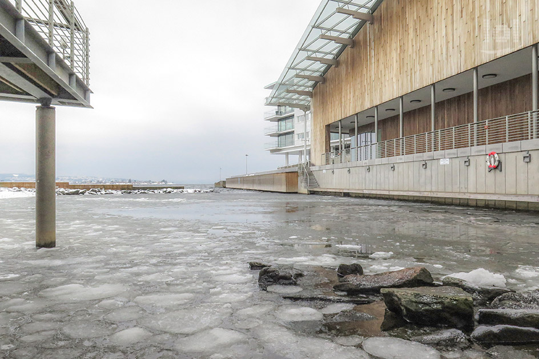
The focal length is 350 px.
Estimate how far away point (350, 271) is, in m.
4.30
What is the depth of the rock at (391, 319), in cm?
287.7
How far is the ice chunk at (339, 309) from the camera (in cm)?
321.3
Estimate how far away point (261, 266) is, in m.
4.71
